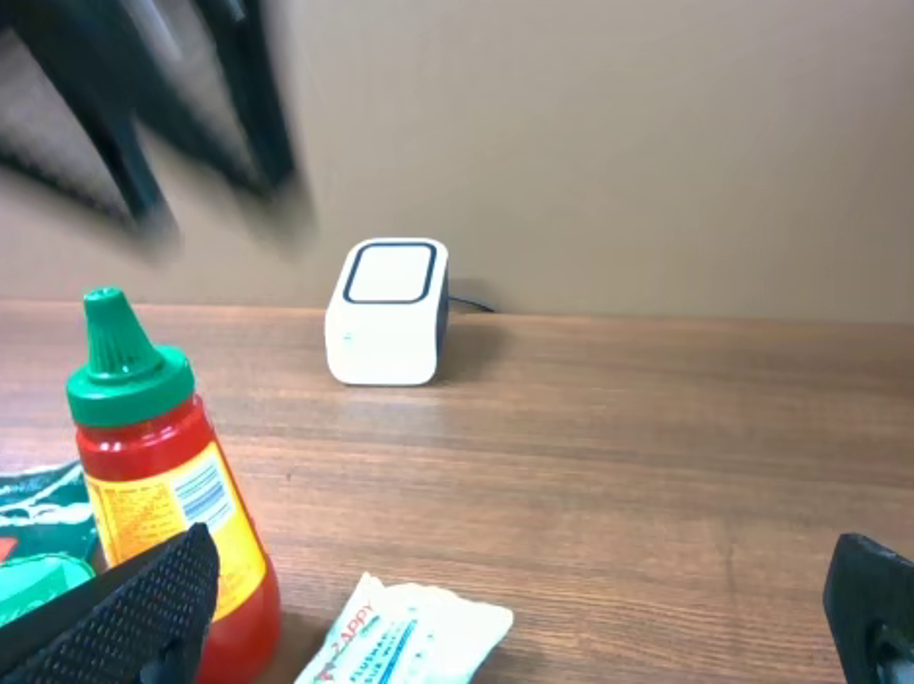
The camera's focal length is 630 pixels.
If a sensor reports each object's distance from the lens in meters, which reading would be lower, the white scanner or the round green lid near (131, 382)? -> the round green lid
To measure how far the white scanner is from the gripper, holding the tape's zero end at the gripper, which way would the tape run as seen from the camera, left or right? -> left
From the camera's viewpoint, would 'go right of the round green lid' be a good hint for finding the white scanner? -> yes
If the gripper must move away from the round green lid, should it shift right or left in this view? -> right
